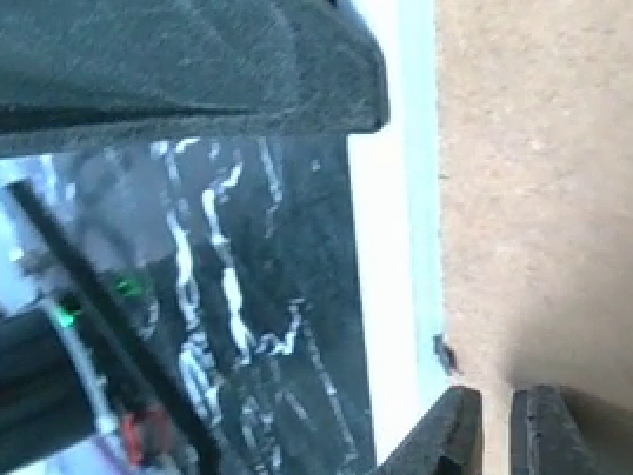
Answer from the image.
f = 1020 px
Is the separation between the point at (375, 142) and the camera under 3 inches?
No
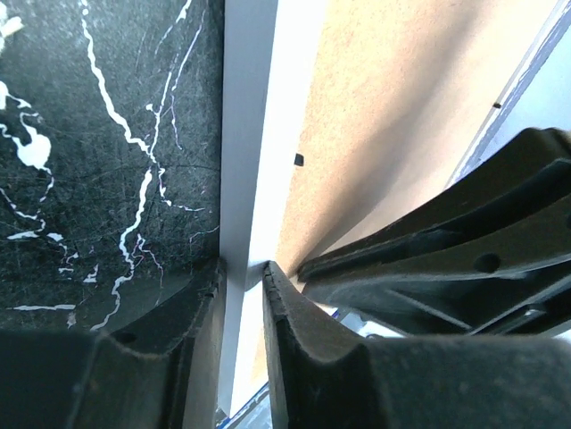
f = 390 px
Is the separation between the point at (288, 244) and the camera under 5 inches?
No
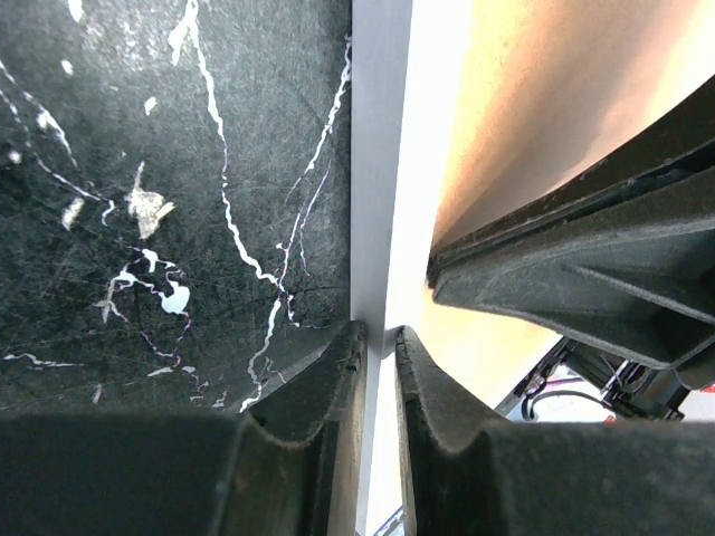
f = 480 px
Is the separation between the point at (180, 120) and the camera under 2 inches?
No
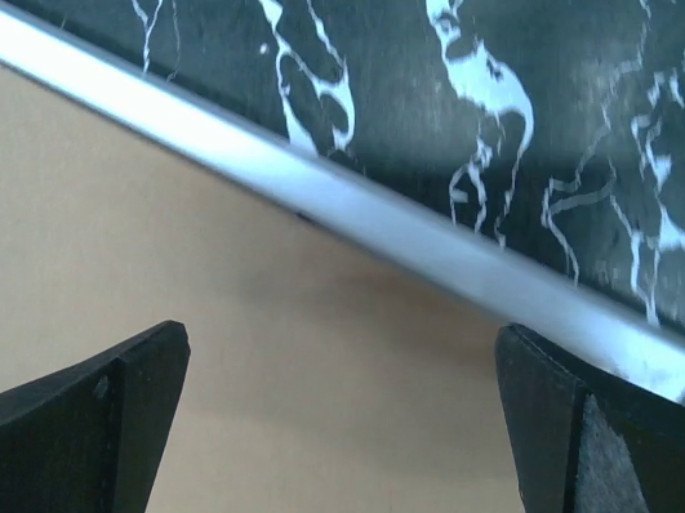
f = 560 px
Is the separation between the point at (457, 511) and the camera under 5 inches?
No
